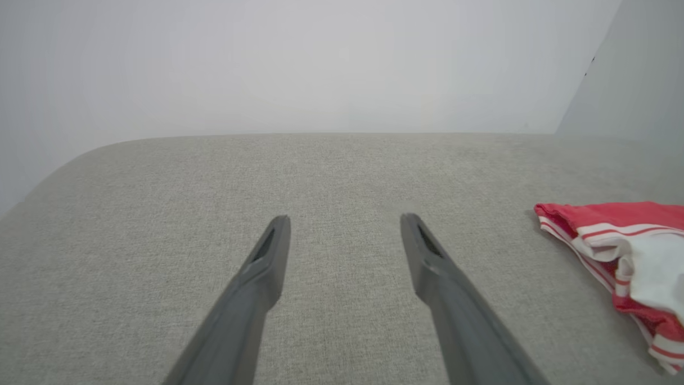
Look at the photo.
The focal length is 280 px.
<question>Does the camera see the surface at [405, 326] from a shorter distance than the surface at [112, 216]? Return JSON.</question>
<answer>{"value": true}</answer>
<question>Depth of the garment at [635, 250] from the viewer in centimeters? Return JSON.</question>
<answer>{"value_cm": 19.6}</answer>
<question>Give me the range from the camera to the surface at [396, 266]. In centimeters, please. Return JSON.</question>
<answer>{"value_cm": 23.1}</answer>
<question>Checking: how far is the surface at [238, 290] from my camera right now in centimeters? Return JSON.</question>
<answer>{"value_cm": 7.5}</answer>
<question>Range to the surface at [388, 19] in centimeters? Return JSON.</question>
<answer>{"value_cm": 51.6}</answer>
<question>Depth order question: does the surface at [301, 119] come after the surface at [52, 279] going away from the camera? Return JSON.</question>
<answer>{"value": true}</answer>
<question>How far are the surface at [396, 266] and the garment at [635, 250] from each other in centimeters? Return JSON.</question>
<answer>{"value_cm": 17.8}</answer>
